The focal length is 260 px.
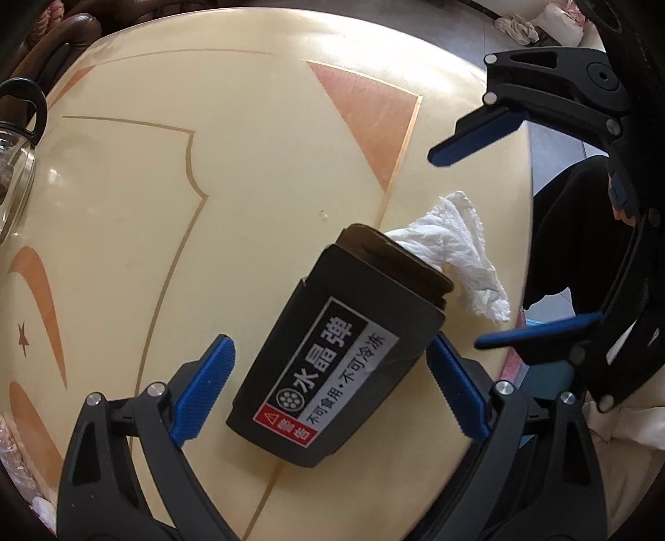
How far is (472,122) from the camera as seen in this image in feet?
0.31

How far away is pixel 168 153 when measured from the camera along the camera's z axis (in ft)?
0.45

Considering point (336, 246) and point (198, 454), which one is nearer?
point (336, 246)

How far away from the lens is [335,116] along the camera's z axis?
0.15 meters

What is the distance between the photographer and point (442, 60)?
0.583 feet

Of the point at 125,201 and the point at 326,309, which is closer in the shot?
the point at 326,309

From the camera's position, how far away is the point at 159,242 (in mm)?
129

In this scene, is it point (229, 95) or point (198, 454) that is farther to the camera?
point (229, 95)

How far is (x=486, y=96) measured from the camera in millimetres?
85

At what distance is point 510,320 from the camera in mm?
139

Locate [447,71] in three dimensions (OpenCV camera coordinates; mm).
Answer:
(111, -189, 174)

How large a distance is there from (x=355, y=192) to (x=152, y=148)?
0.15m

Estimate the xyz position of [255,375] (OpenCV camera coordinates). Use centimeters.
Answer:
(-3.0, 4.3, 9.1)

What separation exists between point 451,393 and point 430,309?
3.7cm

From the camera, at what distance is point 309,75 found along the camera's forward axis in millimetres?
157

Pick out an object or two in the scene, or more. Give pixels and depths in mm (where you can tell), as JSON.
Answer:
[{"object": "glass pot", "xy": [12, 166]}, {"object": "black box", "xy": [333, 366], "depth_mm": 88}, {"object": "cream tabletop", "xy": [248, 166], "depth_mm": 141}, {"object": "crumpled white tissue", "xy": [457, 244], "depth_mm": 102}]

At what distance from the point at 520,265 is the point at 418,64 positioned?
19.5 cm

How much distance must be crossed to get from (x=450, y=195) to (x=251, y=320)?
13.8 centimetres
